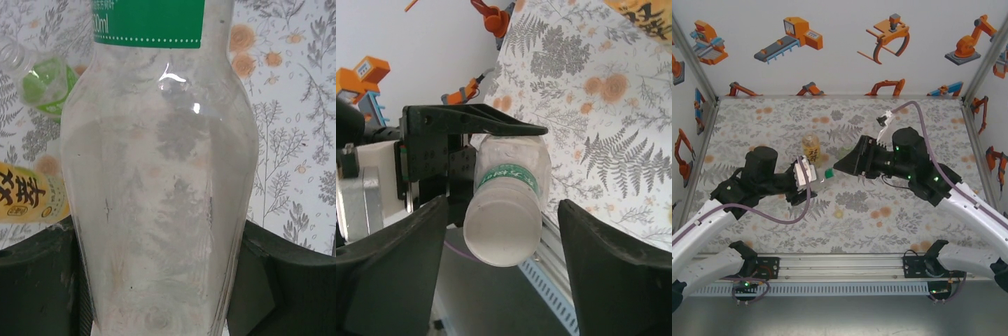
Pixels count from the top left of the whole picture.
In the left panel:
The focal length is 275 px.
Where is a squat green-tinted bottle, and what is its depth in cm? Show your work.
Pixel: (46, 77)
Edges: (18, 96), (39, 51)
Apparent size = √((39 − 18)² + (96 − 51)²) = 50 px
Actual size ≈ 5.1 cm
Depth = focal length × actual size / apparent size = 275 × 5.1 / 50 = 28.1 cm
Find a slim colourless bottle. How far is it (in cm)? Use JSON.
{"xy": [158, 161], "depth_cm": 7.1}
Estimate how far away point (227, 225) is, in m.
0.08
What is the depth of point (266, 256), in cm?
7.2
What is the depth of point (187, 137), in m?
0.07
